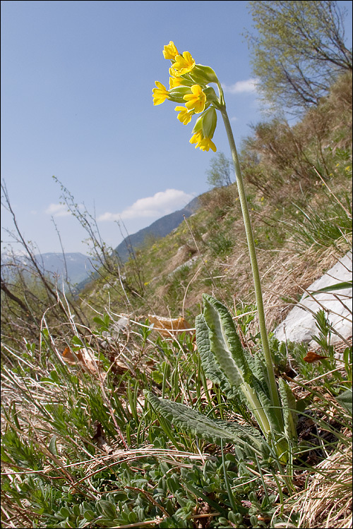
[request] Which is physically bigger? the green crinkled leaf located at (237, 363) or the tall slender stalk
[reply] tall slender stalk
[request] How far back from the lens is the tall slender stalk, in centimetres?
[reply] 19.7
